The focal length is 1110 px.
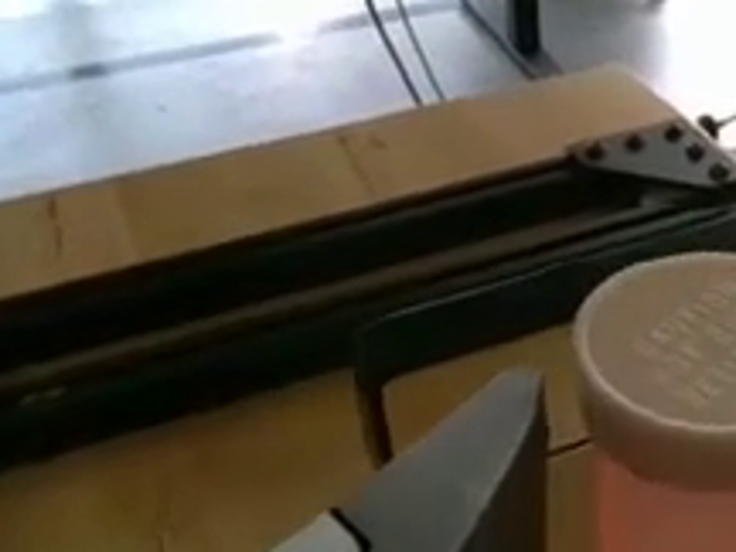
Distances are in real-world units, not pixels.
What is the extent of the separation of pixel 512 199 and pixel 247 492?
174 millimetres

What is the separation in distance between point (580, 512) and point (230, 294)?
1.018 feet

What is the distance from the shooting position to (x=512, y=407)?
95 millimetres

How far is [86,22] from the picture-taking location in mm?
3020

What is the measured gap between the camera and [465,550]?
71 millimetres

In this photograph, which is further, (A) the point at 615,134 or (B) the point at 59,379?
(A) the point at 615,134

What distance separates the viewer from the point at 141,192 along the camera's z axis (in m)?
0.55

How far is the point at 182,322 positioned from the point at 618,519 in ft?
1.17

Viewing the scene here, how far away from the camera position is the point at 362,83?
2.58m

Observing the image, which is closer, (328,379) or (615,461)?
(615,461)

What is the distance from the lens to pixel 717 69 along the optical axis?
241.9cm

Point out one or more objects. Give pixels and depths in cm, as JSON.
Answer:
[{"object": "upright red-orange bottle", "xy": [700, 546], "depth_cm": 10.0}]

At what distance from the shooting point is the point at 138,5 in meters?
3.10

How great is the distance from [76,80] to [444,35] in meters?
0.85

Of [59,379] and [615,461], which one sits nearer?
[615,461]

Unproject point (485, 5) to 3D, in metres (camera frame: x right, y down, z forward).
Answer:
(0.304, -0.698, 2.836)

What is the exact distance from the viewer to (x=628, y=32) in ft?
8.58

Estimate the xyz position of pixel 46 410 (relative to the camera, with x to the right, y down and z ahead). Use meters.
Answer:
(-0.105, 0.045, 0.411)
